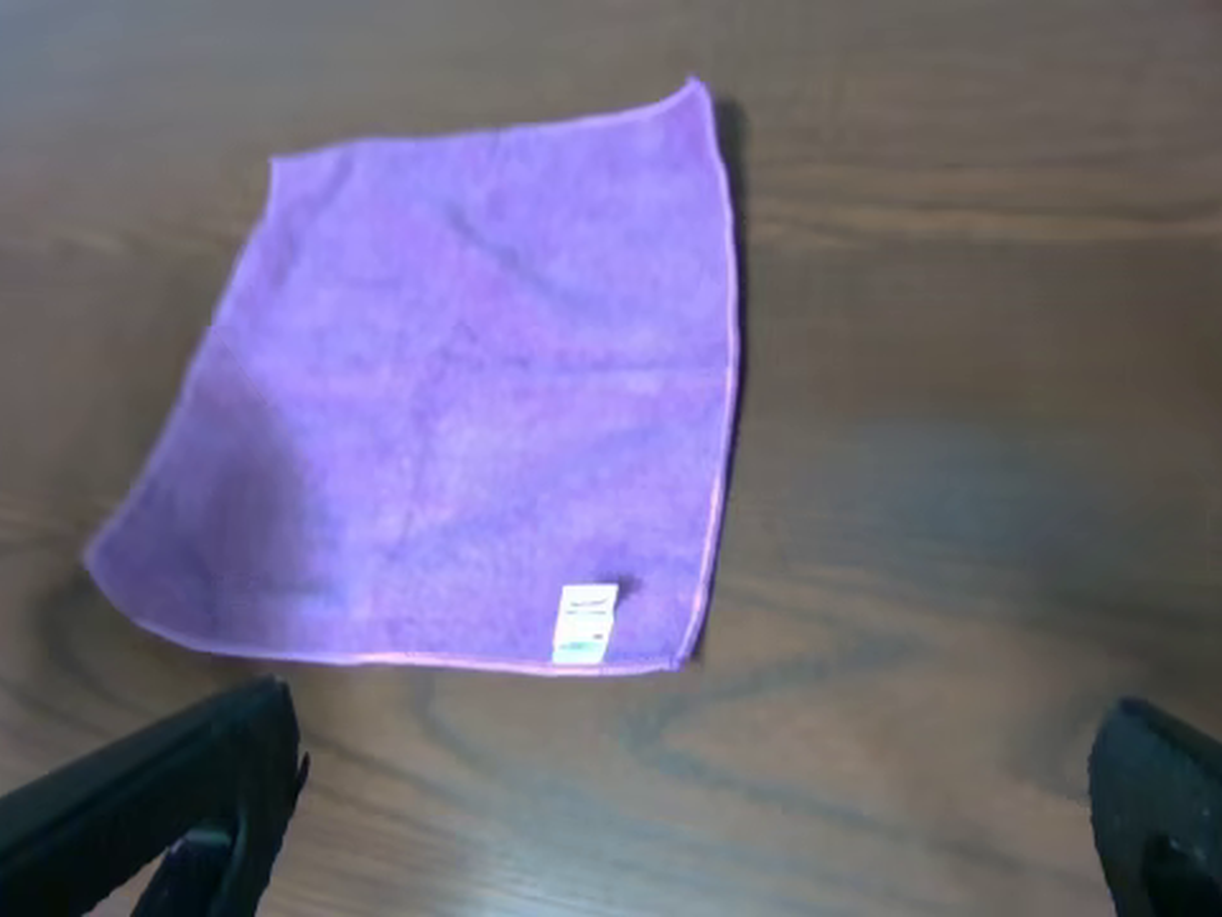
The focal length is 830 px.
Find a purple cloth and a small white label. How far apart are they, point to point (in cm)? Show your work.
Purple cloth: at (441, 449), depth ≈ 37.6 cm
Small white label: at (584, 625), depth ≈ 32.4 cm
Gap across the image ≈ 10.0 cm
Depth gap = 37.6 − 32.4 = 5.2 cm
Straight-line distance = √(gap across the image² + depth gap²) = √(10.0² + 5.2²) = 11.3 cm
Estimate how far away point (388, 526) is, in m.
0.365
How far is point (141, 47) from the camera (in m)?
0.592
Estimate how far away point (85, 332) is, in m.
0.471
